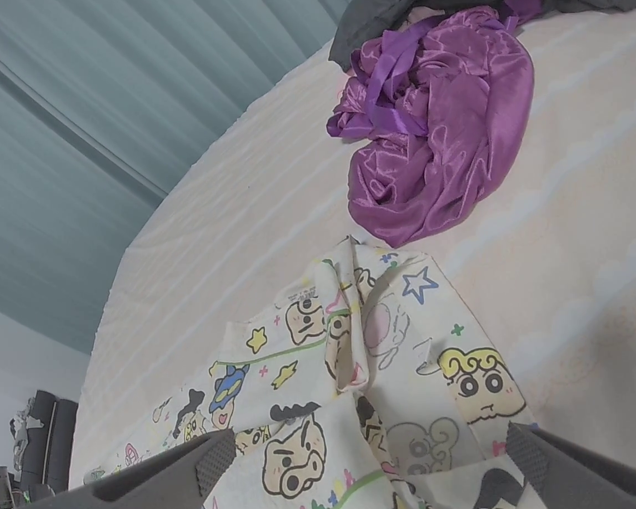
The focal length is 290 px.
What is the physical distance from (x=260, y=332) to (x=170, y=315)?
268mm

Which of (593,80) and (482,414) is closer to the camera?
(482,414)

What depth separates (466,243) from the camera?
17.2 cm

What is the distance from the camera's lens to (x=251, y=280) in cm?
32.0

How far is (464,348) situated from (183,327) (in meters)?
0.37

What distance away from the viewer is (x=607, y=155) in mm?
129

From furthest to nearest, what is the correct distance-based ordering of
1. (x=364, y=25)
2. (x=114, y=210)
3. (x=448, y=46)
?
(x=114, y=210), (x=364, y=25), (x=448, y=46)

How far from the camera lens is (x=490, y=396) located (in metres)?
0.11

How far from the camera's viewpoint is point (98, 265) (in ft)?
5.34

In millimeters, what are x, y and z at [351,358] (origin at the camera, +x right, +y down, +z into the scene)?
(20, 64, 171)

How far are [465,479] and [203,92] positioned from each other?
1606mm

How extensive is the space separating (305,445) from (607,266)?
188 millimetres

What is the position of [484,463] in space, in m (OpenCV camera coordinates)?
(0.073, 0.095, 0.096)

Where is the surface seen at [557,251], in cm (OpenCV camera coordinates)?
(13.2, -0.5, 12.7)

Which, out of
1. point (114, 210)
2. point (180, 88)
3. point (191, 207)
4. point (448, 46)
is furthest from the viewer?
point (114, 210)

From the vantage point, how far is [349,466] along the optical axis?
0.351ft

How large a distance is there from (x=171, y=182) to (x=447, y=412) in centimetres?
168.7

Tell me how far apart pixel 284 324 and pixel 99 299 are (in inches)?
84.19

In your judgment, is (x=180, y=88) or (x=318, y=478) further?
(x=180, y=88)

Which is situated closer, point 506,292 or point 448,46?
point 506,292

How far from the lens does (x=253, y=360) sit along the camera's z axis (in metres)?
0.24

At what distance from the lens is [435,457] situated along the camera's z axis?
0.11 metres

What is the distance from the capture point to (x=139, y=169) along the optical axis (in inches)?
55.47
